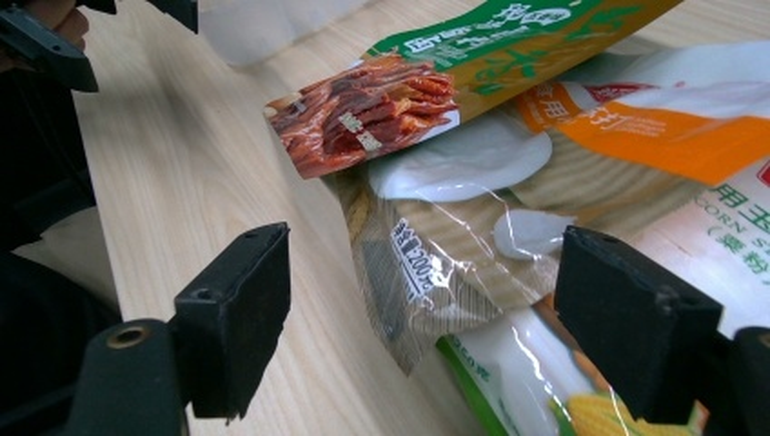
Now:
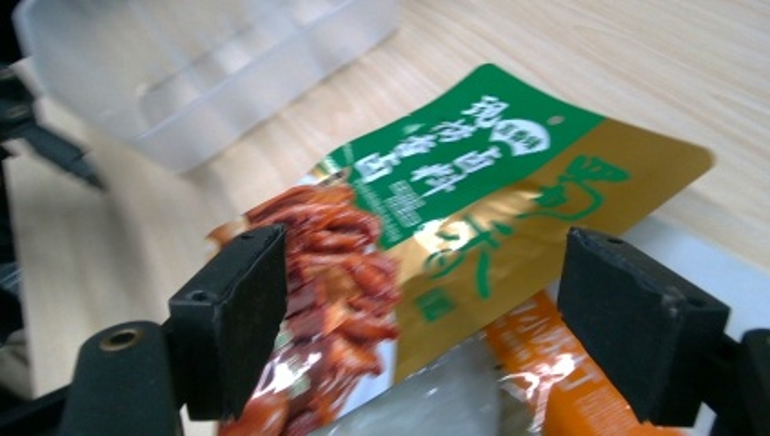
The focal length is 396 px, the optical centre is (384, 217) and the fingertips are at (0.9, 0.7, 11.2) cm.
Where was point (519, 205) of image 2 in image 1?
[551, 41]
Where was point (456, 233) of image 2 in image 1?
[501, 58]
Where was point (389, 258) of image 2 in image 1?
[444, 75]
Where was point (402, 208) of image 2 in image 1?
[450, 54]
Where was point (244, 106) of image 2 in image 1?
[296, 17]
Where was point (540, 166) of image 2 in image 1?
[565, 24]
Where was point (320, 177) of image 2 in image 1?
[370, 56]
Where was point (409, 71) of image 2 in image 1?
out of view
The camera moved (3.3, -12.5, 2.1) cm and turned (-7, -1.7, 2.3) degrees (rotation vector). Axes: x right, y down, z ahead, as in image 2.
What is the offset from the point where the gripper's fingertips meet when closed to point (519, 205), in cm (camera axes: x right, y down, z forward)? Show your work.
Same point in image 1: (551, 41)
Lens distortion: small
Corrected for the turn = (551, 41) rotated by (7, 1.7, -2.3) degrees = (568, -31)
Shift in y = -31 − 205 = -236 px
Pixels from centre = -31 − 217 = -248 px
Depth = (focal length × move down − pixels from centre × move ahead) / shift = (396 × (-12.5) − (-248) × 2.1) / (-236) = (-4950 − (-520.8)) / (-236) = -4429.2 / (-236) = 18.8 cm
Right of the camera = (x − centre x) × depth / focal length = (519 − 384) × 18.8 / 396 = 6.4 cm
Down from the camera = (y − centre y) × depth / focal length = (205 − 217) × 18.8 / 396 = -0.6 cm
From the fingertips = (right, down, depth) − fingertips = (6.4, -0.6, 18.8) − (0.9, 0.7, 11.2) = (5.5, -1.3, 7.6) cm
Is that point where the fingertips would close? no
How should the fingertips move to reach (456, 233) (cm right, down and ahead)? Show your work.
Same point in image 1: (501, 58)
Lens distortion: small
Corrected for the turn = (501, 58) rotated by (7, 1.7, -2.3) degrees = (513, -9)
Shift in y = -9 − 233 = -242 px
Pixels from centre = -9 − 217 = -226 px
Depth = (focal length × move down − pixels from centre × move ahead) / shift = (396 × (-12.5) − (-226) × 2.1) / (-242) = (-4950 − (-474.6)) / (-242) = -4475.4 / (-242) = 18.5 cm
Right of the camera = (x − centre x) × depth / focal length = (456 − 384) × 18.5 / 396 = 3.4 cm
Down from the camera = (y − centre y) × depth / focal length = (233 − 217) × 18.5 / 396 = 0.7 cm
From the fingertips = (right, down, depth) − fingertips = (3.4, 0.7, 18.5) − (0.9, 0.7, 11.2) = (2.5, 0.0, 7.3) cm
Is that point where the fingertips would close? no
